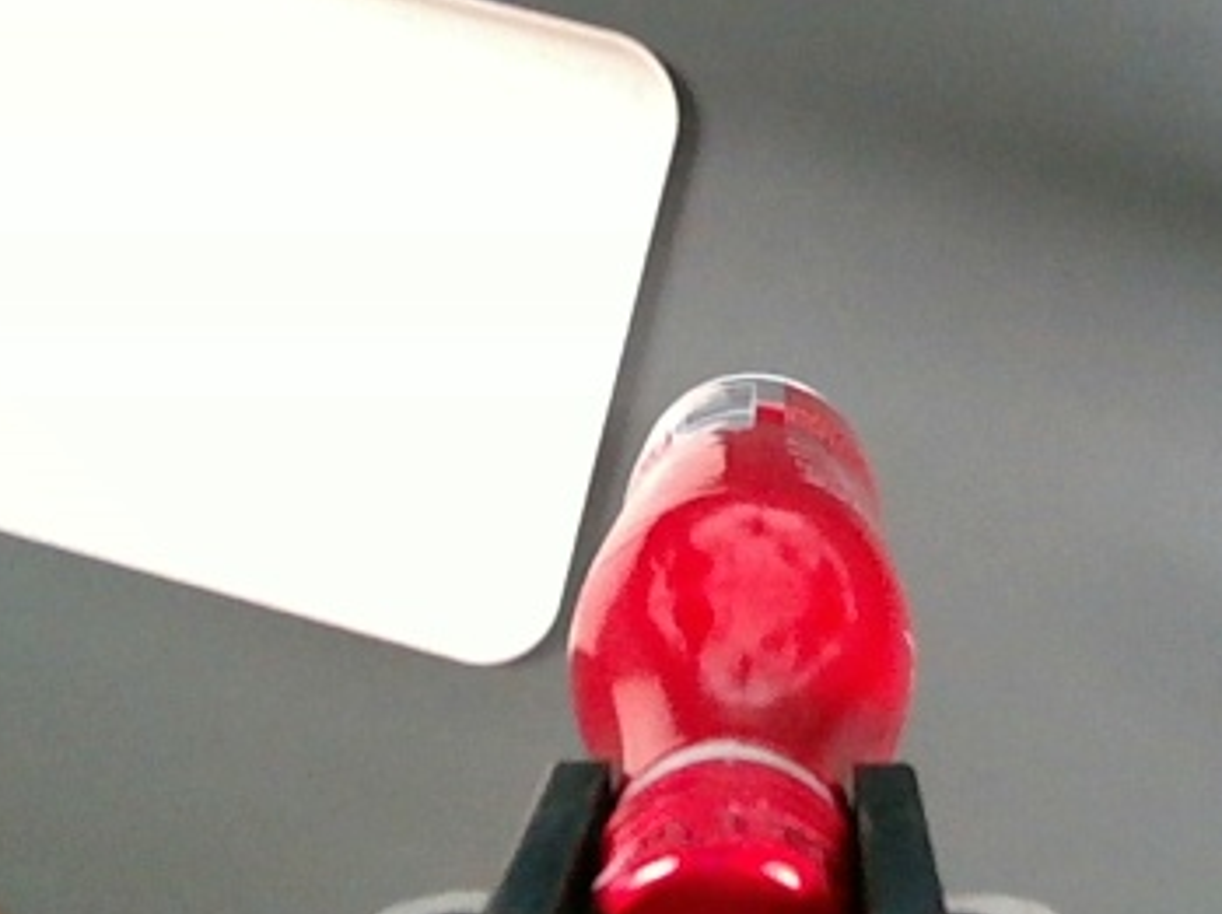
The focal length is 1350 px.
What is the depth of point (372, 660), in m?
0.573
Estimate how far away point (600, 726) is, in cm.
17.1
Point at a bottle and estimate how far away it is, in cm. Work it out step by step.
Pixel: (740, 639)
Edges: (582, 731), (898, 731)
Size in the image = 898 - 582 = 316 px
Actual size ~ 4.0 cm
Distance from the camera = focal length * actual size / size in the image = 1350 * 4.0 / 316 = 17.1 cm
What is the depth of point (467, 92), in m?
0.557
